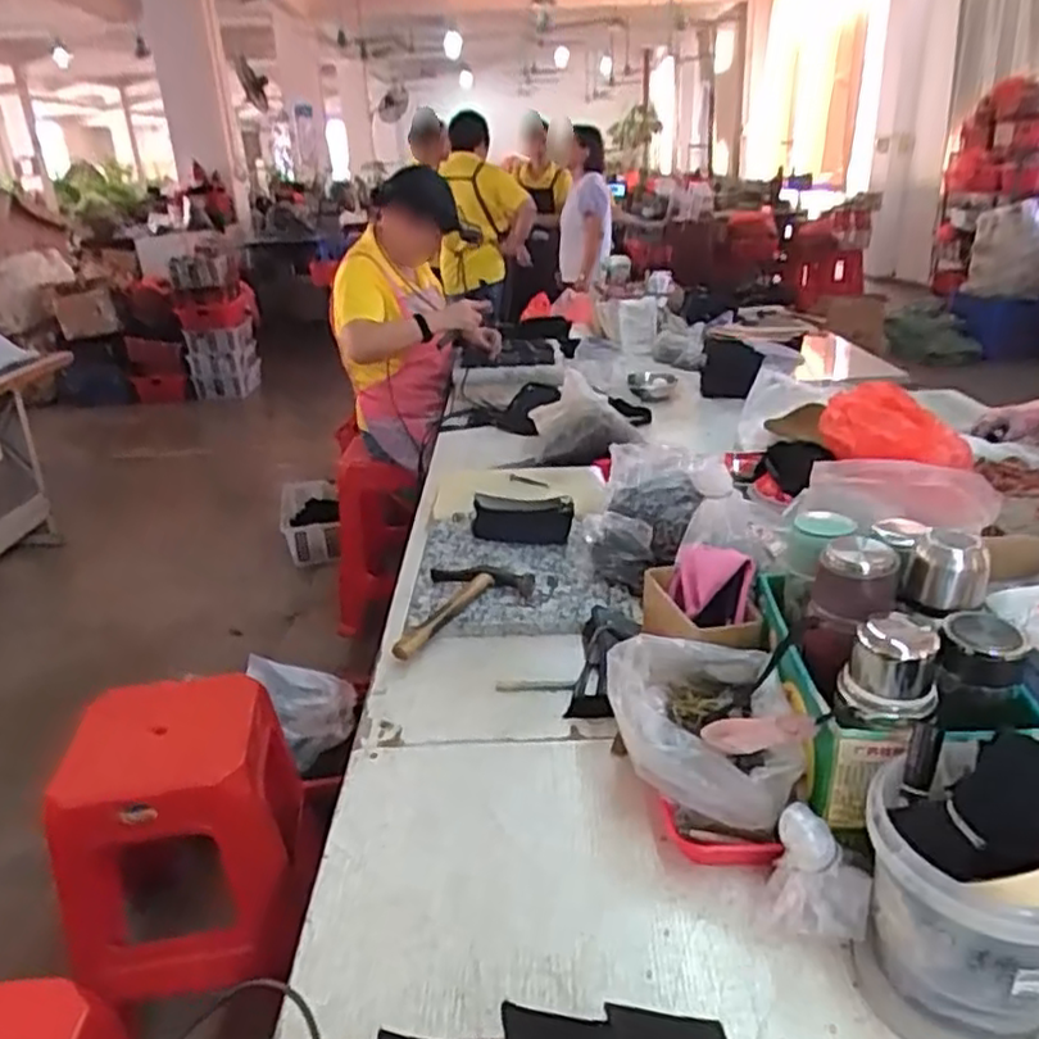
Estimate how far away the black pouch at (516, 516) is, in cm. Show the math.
Endpoints: (473, 518), (572, 522)
Physical span ~ 16.2 cm
Apparent span = sqrt((572 - 473)**2 + (522 - 518)**2) = 99 px
Focal length ~ 820 px
Depth = focal length * physical span / apparent span = 820 * 16.2 / 99 = 134.2 cm
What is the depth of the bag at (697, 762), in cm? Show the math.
Endpoints: (708, 643), (708, 821)
Physical span ~ 16.4 cm
Apparent span = 821 - 643 = 178 px
Depth = focal length * physical span / apparent span = 820 * 16.4 / 178 = 75.6 cm
